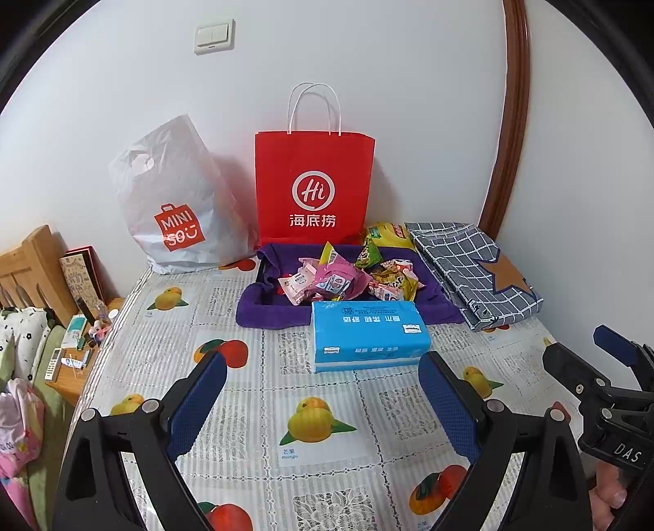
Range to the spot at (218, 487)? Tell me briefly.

Maybe 18.0 cm.

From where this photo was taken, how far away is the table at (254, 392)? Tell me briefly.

About 28.9 cm.

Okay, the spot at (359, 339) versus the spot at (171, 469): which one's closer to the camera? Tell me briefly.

The spot at (171, 469), by the look of it.

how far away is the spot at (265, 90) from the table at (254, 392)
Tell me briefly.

Approximately 56.7 cm.

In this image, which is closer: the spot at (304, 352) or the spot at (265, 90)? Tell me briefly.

Should be the spot at (304, 352).

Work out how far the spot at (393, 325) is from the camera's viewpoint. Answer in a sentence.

I'd say 31.9 cm.

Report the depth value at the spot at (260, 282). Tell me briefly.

Approximately 41.1 cm.

